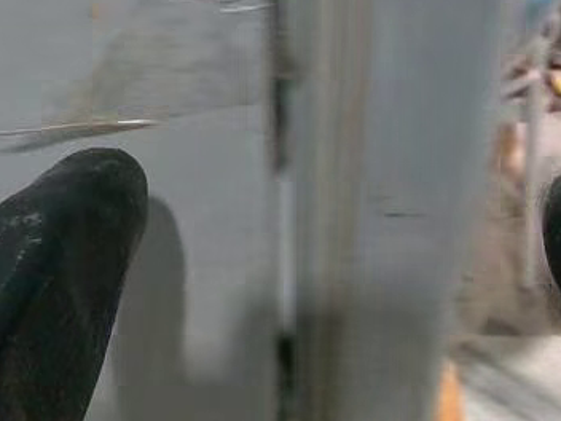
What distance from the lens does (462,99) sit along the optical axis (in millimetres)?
112

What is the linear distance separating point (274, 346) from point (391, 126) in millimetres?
61

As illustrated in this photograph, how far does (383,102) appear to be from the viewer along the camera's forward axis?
0.115m

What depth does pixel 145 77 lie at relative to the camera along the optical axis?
0.369ft

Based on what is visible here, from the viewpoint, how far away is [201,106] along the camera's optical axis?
11.6 cm

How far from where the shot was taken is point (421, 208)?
127 millimetres

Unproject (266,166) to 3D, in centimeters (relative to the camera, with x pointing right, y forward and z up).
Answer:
(-0.3, 12.3, 0.9)

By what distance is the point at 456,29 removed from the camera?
4.12 inches

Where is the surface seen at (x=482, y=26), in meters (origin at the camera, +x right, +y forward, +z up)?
(0.033, 0.103, 0.030)

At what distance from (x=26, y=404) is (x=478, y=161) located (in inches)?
3.39

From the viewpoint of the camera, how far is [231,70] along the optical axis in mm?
113

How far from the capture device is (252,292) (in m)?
0.142

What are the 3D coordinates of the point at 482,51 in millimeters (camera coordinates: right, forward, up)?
(34, 106, 27)

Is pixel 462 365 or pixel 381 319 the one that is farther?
pixel 462 365

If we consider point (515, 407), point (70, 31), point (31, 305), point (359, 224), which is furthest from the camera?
point (515, 407)

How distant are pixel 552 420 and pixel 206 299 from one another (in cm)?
94.4

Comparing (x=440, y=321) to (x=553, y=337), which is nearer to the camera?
(x=440, y=321)

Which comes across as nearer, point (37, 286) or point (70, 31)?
point (37, 286)

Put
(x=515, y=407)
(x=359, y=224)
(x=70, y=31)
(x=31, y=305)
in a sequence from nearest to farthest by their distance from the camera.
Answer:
(x=31, y=305)
(x=70, y=31)
(x=359, y=224)
(x=515, y=407)

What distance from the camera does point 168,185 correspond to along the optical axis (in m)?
0.126

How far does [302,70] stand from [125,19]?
0.104 feet
